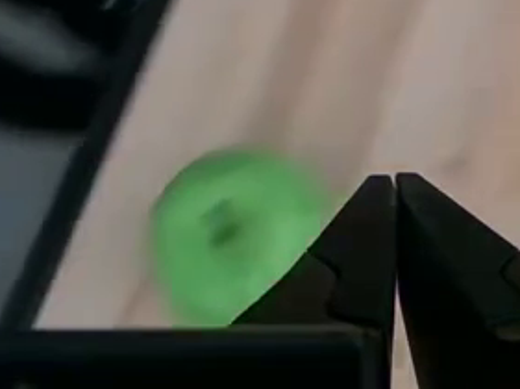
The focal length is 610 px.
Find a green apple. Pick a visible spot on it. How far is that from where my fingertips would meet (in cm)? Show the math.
Where the fingertips would meet: pixel (404, 210), depth ≈ 10.9 cm
Green apple: pixel (245, 208), depth ≈ 23.7 cm
Forward = object depth - fingertip depth = 23.7 - 10.9 = 12.8 cm
Right of the fingertips ≈ -5.0 cm
Down from the fingertips ≈ 2.1 cm
Distance = √(forward² + right² + down²) = √(12.8² + (-5.0)² + 2.1²) = 13.9 cm
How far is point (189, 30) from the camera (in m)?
0.35
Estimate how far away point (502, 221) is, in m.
0.28
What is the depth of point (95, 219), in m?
0.32
